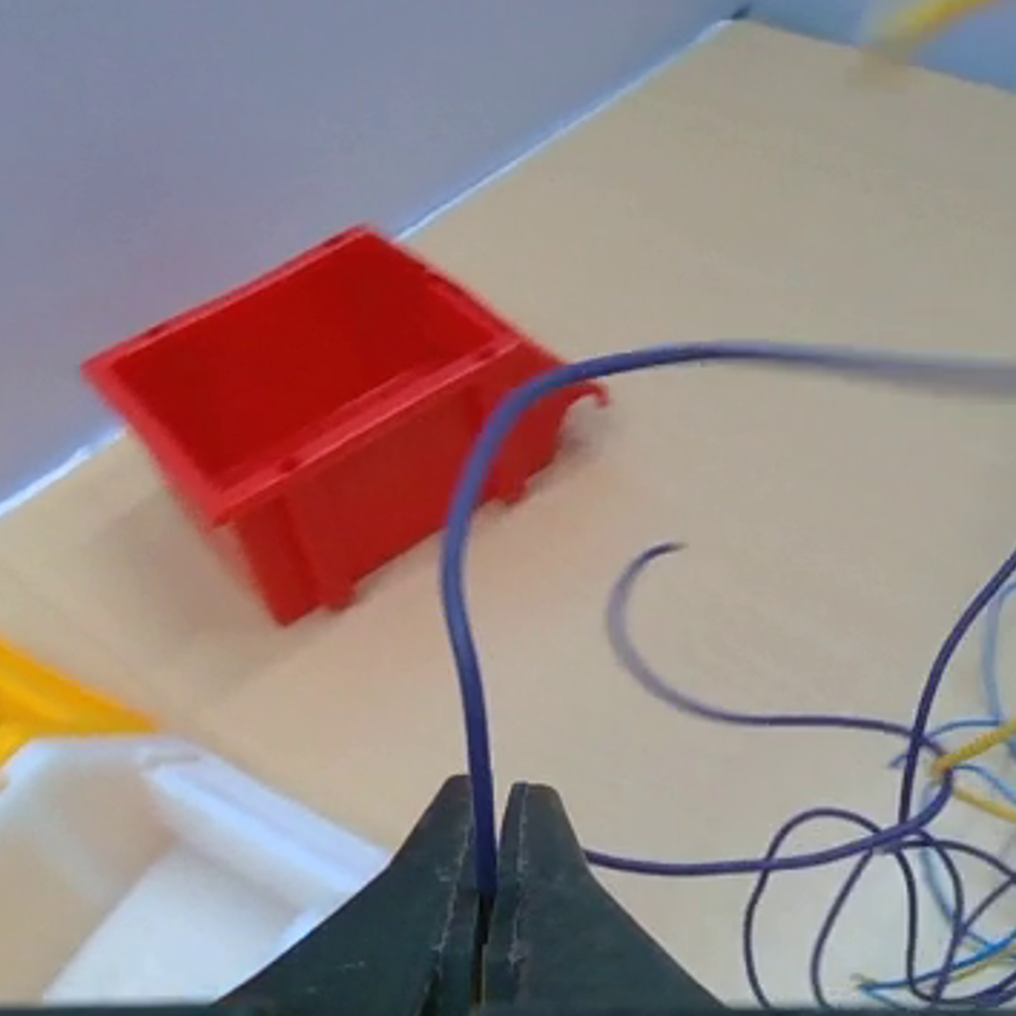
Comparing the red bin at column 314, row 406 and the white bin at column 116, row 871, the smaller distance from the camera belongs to the white bin.
